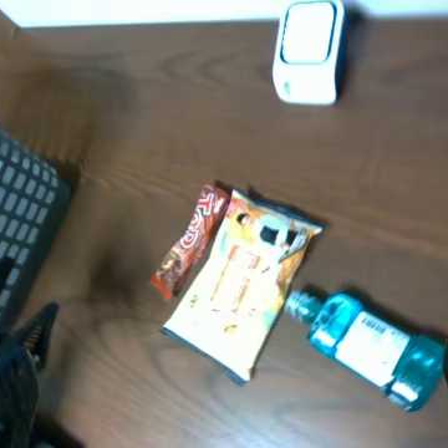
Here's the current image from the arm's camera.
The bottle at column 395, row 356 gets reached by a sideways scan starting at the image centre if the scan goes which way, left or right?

right

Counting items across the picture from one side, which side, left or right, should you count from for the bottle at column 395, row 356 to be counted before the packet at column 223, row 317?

right

